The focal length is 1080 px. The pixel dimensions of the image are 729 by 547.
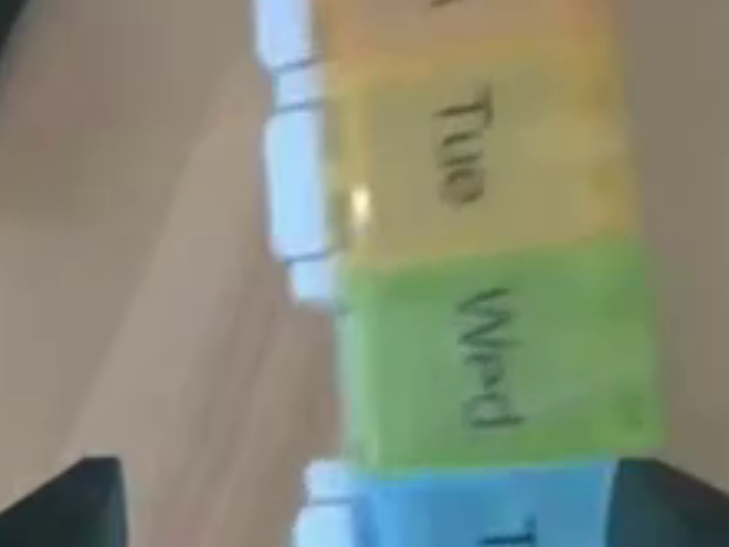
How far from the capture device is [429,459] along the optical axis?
6.22 inches

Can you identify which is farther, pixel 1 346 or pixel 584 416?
pixel 1 346

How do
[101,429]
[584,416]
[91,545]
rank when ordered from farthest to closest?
[101,429] > [584,416] > [91,545]

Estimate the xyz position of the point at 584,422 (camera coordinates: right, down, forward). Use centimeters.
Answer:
(3.1, 2.1, 15.5)

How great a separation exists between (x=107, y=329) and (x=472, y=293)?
0.074m

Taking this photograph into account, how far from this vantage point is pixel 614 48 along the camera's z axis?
166 millimetres

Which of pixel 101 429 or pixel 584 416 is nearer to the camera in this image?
pixel 584 416

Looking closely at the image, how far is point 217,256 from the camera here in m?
0.195

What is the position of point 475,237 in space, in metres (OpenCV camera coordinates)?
(0.016, -0.005, 0.161)

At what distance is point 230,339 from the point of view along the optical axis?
0.193 meters

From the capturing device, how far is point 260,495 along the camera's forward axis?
0.614 ft

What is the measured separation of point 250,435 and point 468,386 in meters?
0.049

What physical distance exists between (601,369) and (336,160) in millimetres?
51

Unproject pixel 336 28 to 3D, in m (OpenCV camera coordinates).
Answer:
(-0.005, -0.038, 0.171)

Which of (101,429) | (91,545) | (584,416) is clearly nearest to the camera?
(91,545)

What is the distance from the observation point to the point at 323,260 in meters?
0.168

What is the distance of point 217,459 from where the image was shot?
0.190 metres

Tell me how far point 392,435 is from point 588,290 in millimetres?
35

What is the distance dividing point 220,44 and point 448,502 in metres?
0.097

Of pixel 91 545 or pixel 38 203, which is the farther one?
pixel 38 203

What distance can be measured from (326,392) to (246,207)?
37 millimetres

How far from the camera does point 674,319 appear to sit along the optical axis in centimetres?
17.9

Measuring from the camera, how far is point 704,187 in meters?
0.181
